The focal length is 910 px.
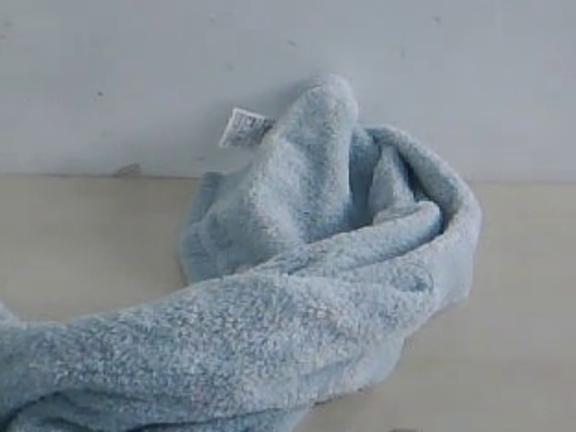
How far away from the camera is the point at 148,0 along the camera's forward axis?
63.3 centimetres

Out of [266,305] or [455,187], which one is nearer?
[266,305]

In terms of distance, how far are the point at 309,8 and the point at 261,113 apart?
87mm

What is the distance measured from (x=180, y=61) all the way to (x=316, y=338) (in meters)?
0.31

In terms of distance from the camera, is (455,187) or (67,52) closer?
(455,187)

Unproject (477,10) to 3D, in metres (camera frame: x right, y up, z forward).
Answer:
(0.127, 0.138, 0.608)

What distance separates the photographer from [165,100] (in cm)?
67.2

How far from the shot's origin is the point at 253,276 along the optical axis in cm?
39.0

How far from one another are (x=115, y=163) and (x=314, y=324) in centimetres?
34.9

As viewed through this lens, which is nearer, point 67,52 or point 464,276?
point 464,276

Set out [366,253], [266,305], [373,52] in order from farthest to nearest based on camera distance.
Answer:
[373,52], [366,253], [266,305]

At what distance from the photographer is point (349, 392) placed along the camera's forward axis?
44.3 centimetres

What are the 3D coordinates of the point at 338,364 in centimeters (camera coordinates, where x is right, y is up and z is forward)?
(2.4, -7.0, 42.6)

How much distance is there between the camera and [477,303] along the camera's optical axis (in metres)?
0.52

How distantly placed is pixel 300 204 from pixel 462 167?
160mm

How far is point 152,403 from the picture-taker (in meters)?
0.39

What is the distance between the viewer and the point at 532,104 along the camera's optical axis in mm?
640

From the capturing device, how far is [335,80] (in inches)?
25.42

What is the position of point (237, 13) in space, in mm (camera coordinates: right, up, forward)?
(-33, 136, 630)

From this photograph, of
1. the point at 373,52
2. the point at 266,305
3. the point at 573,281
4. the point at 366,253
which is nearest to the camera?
the point at 266,305

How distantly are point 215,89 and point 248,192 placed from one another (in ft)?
0.47

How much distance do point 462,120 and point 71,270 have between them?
0.29 meters

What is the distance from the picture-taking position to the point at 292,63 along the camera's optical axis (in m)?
0.65
